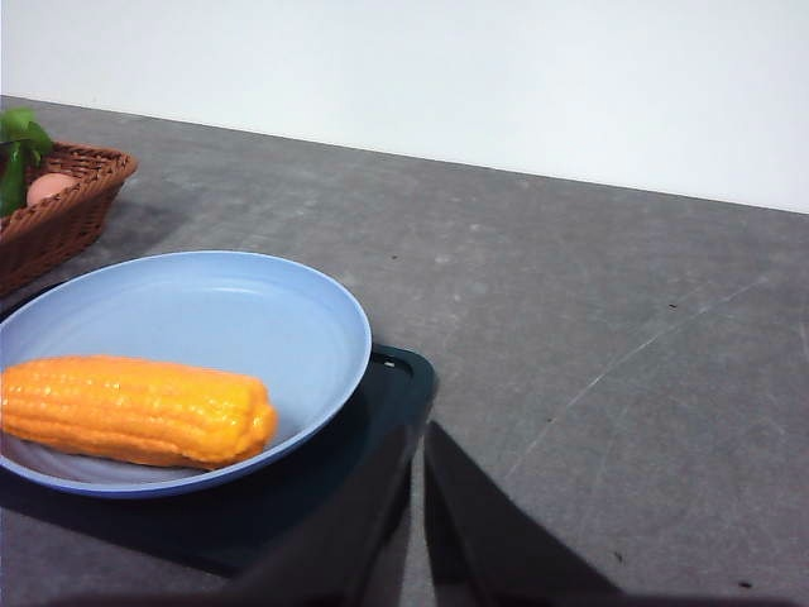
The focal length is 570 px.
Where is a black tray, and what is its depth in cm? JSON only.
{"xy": [215, 530], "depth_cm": 24.0}
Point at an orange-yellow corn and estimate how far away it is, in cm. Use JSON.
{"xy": [130, 410], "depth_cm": 24.2}
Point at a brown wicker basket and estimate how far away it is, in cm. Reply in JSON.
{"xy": [46, 233], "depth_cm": 38.3}
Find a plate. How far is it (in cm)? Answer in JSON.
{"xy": [266, 316], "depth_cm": 36.9}
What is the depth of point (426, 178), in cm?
67.1
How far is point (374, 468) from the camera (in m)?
0.10
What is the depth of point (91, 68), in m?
0.77
